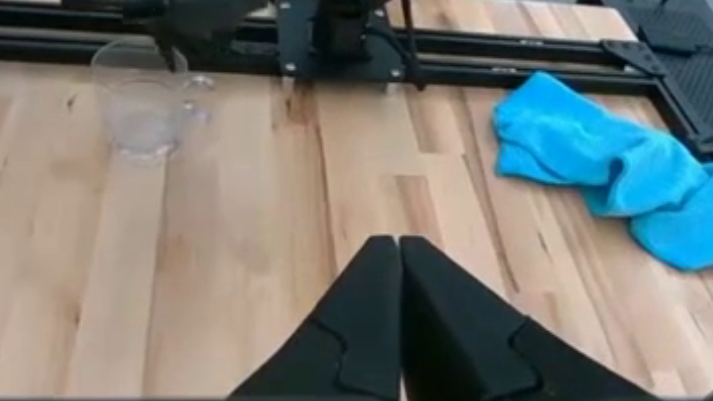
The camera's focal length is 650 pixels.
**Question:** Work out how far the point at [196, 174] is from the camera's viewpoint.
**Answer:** 0.554 m.

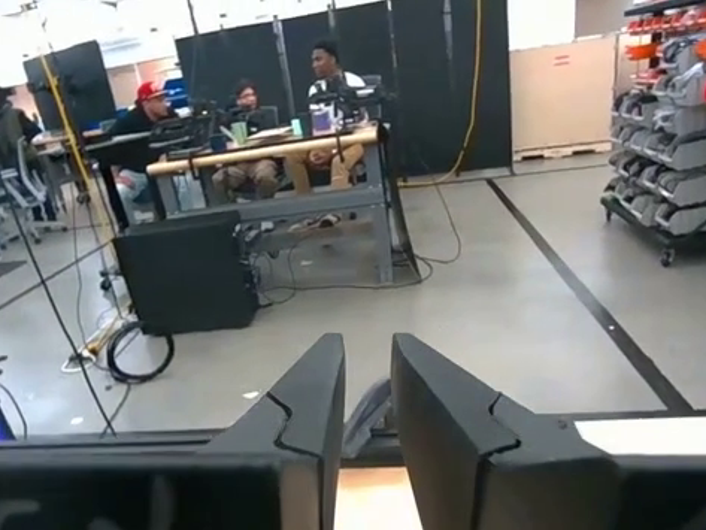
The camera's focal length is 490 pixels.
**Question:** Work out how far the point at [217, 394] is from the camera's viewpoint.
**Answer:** 1.963 m.

